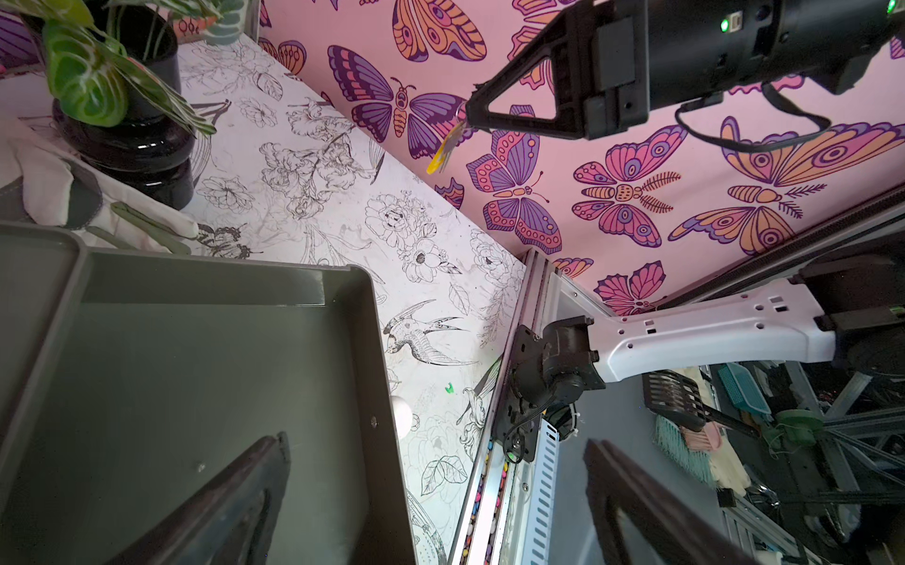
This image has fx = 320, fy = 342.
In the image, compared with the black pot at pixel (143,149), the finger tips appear lower.
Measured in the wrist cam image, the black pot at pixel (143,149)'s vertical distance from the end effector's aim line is 0.052 m up.
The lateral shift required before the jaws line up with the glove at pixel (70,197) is 0.366 m left.
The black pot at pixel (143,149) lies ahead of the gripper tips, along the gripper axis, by 0.266 m.
